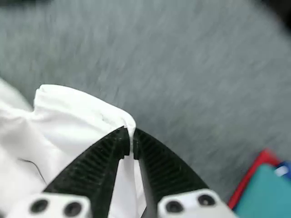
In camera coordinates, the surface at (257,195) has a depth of 263 mm.
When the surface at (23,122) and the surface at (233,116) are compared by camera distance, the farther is the surface at (233,116).
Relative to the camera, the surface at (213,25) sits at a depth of 341 mm.
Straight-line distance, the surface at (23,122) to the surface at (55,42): 145 mm.
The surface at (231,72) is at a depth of 333 mm.
